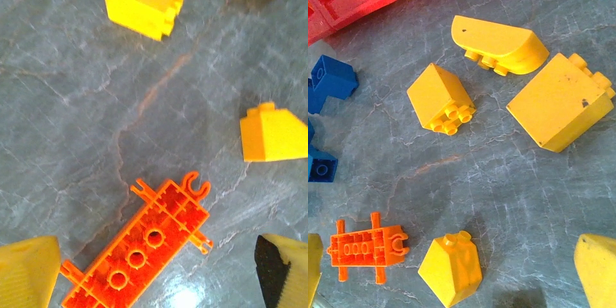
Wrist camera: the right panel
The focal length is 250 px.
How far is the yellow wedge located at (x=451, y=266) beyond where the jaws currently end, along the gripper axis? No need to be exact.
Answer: It's 4 cm.
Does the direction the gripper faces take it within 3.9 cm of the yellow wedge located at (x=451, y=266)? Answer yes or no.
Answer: No
